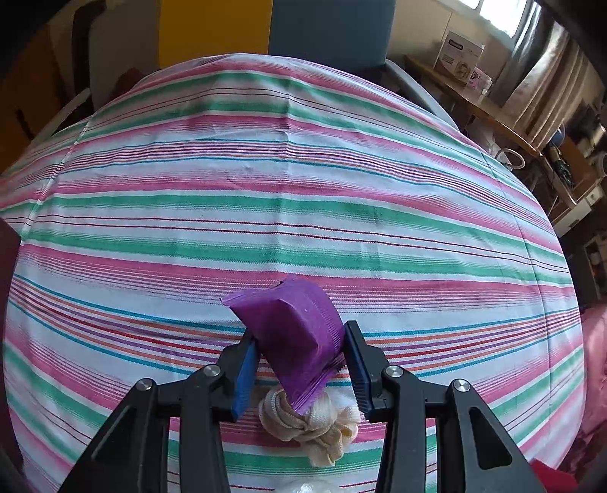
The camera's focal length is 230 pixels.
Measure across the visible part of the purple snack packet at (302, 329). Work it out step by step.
True span ≈ 3.9 cm
Edge pixels: (263, 355), (334, 308)
Span in the image = √((334 − 263)² + (355 − 308)²) = 85 px
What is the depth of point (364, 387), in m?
0.073
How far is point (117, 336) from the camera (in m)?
0.114
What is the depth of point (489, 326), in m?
0.149
